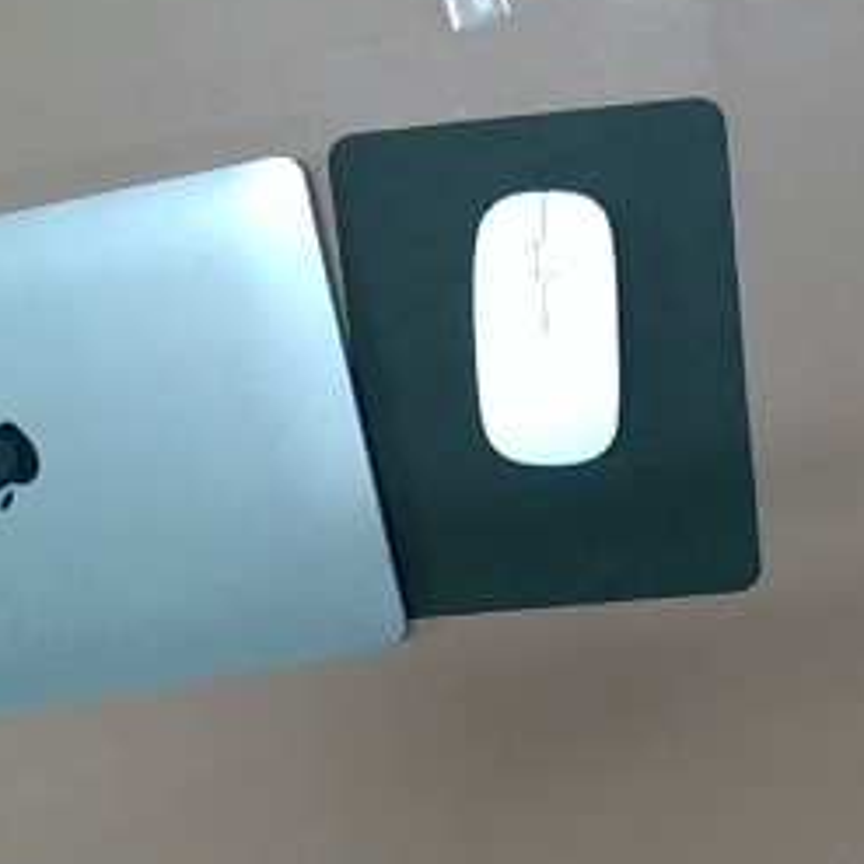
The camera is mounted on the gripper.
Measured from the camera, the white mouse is 21.9 in away.
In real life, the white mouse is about 4.4 in long.
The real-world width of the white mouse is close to 2.3 in.
